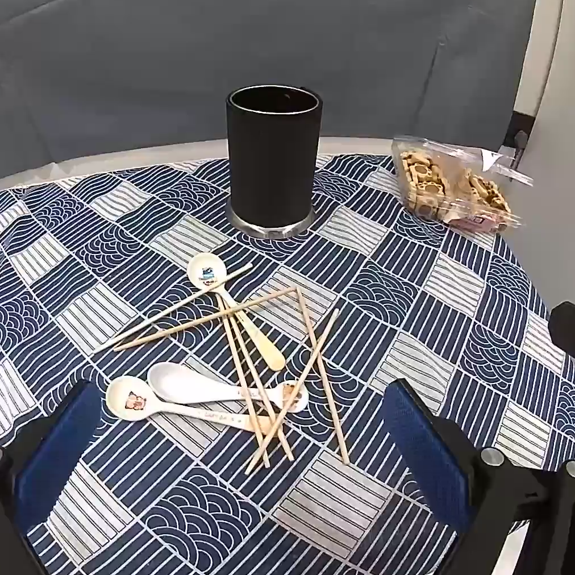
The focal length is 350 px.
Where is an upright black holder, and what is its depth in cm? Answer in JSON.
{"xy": [273, 160], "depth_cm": 35.5}
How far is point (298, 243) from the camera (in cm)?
42.2
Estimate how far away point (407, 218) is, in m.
0.442
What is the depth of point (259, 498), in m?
0.241
